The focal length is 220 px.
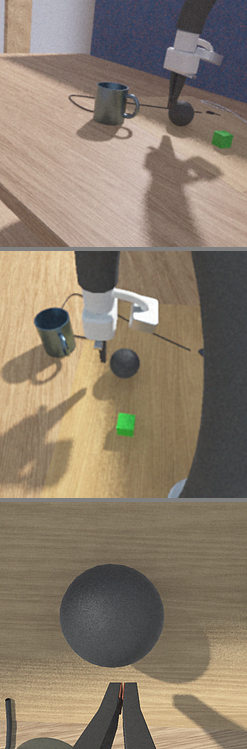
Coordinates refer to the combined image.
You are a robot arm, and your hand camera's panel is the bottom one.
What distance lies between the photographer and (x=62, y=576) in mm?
172

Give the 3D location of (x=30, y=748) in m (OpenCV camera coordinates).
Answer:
(-0.085, 0.113, 0.205)

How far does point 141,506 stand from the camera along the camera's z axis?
0.506 ft

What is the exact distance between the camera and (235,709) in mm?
191

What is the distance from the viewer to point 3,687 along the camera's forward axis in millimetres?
204

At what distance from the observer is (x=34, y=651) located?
192mm

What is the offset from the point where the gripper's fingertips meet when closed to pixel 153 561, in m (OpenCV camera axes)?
(0.023, -0.090, 0.027)

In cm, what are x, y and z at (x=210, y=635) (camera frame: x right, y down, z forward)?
(7.2, 0.8, 17.5)

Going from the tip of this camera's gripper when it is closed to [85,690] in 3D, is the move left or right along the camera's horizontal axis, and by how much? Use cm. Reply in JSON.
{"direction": "left", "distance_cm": 3.4}

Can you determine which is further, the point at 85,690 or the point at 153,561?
the point at 85,690

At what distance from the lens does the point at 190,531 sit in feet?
0.51

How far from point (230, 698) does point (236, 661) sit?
36 millimetres

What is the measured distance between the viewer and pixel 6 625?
18.8 cm

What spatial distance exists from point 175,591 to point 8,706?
181 millimetres

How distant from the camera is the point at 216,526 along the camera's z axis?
15.3 centimetres

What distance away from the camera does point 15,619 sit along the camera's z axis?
0.18 meters

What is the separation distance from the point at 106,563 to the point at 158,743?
0.17 meters

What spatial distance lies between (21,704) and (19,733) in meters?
0.03

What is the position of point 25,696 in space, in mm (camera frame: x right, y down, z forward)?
(-90, 65, 205)

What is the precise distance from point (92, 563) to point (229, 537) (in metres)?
0.10

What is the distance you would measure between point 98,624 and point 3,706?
16.0 cm
